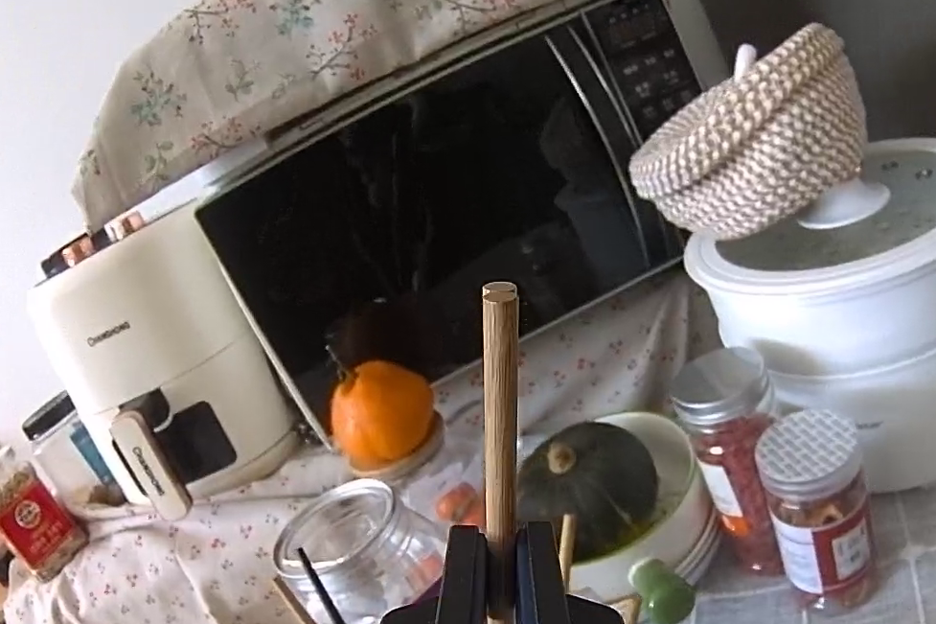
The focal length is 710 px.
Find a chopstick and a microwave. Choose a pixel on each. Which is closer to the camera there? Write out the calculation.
Chopstick: pixel (504, 500), depth ≈ 12.3 cm
Microwave: pixel (360, 241), depth ≈ 59.0 cm
Compare the depths: 12.3 < 59.0
Answer: chopstick
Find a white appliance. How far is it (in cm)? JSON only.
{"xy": [152, 349], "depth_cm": 64.0}
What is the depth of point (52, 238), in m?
0.826
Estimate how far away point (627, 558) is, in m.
0.414
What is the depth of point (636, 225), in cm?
63.1
